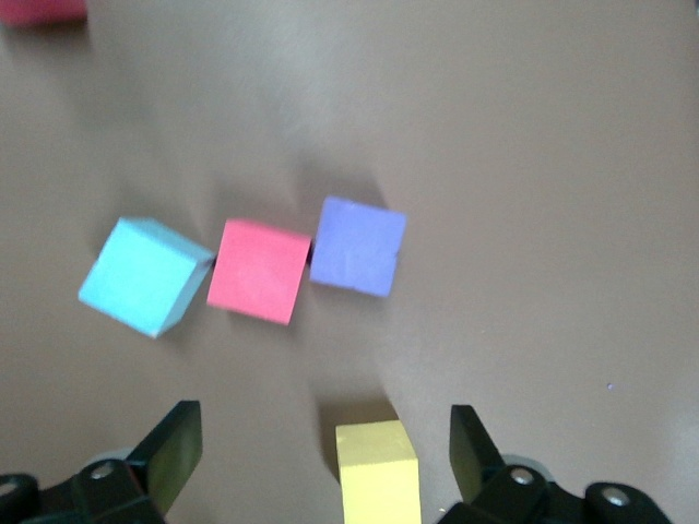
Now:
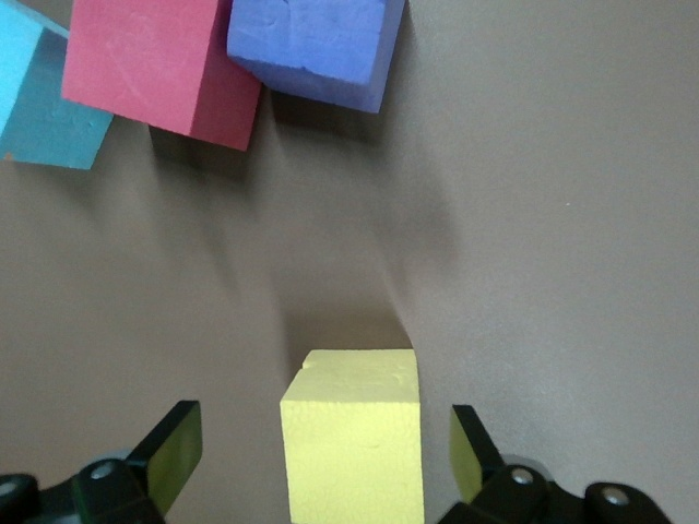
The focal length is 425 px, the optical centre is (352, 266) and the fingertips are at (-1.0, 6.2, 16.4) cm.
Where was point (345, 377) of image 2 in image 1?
[369, 445]
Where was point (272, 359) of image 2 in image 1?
[309, 433]
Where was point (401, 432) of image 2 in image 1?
[408, 478]
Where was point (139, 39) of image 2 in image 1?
[258, 271]
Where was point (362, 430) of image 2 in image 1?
[387, 479]
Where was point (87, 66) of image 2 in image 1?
[224, 284]
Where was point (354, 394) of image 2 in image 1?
[380, 457]
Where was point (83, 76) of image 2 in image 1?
[221, 290]
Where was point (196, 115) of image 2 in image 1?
[291, 313]
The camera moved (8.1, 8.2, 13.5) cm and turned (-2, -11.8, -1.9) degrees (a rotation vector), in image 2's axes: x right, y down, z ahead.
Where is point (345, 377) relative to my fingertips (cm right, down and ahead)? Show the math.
Match in image 1: (369, 445)
Lens distortion: small
Without the rotation = (369, 445) rotated by (2, 11.8, 1.9) degrees = (452, 434)
Parallax in x = 452 - 345 = 107 px
Pixels from centre = 452 - 352 = 100 px
Depth = (focal length × move right - pixels from centre × move ahead) / parallax = (425 × 8.1 - 100 × 13.5) / 107 = (3442.5 - 1350) / 107 = 2092.5 / 107 = 19.6 cm
Right of the camera = (x - centre x) × depth / focal length = (345 - 352) × 19.6 / 425 = -0.3 cm
Down from the camera = (y - centre y) × depth / focal length = (377 - 266) × 19.6 / 425 = 5.1 cm
Offset = (right, down, depth) - fingertips = (-0.3, 5.1, 19.6) - (-1.0, 6.2, 16.4) = (0.7, -1.1, 3.2) cm
Between the fingers? no
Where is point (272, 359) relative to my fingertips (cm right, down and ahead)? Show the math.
Match in image 1: (309, 433)
Lens distortion: small
Without the rotation = (309, 433) rotated by (2, 11.8, 1.9) degrees = (392, 416)
Parallax in x = 392 - 272 = 120 px
Pixels from centre = 392 - 352 = 40 px
Depth = (focal length × move right - pixels from centre × move ahead) / parallax = (425 × 8.1 - 40 × 13.5) / 120 = (3442.5 - 540) / 120 = 2902.5 / 120 = 24.2 cm
Right of the camera = (x - centre x) × depth / focal length = (272 - 352) × 24.2 / 425 = -4.6 cm
Down from the camera = (y - centre y) × depth / focal length = (359 - 266) × 24.2 / 425 = 5.3 cm
Offset = (right, down, depth) - fingertips = (-4.6, 5.3, 24.2) - (-1.0, 6.2, 16.4) = (-3.6, -0.9, 7.8) cm
Between the fingers? no
